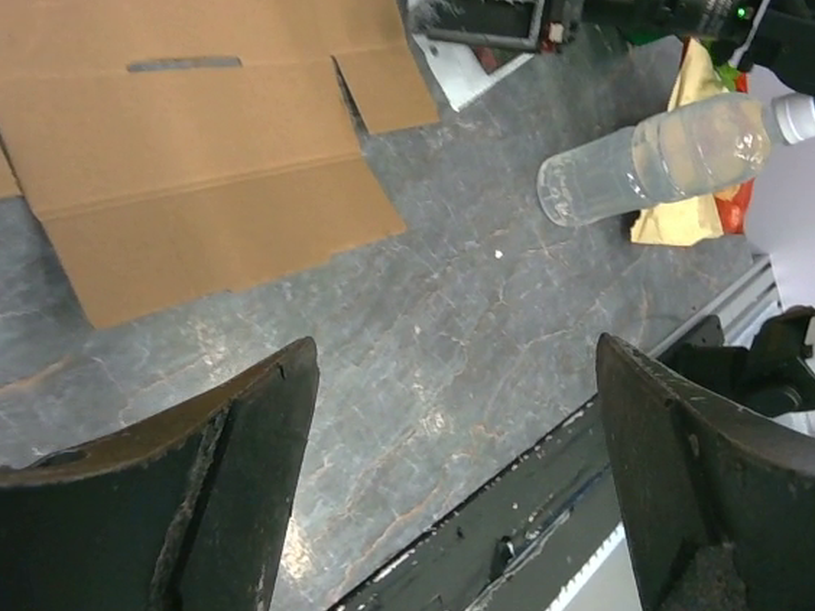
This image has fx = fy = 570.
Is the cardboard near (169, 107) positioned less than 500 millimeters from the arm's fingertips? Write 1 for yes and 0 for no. 1
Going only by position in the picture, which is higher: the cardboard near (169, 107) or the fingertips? the cardboard near (169, 107)
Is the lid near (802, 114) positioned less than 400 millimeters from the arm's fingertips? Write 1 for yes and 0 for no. 1
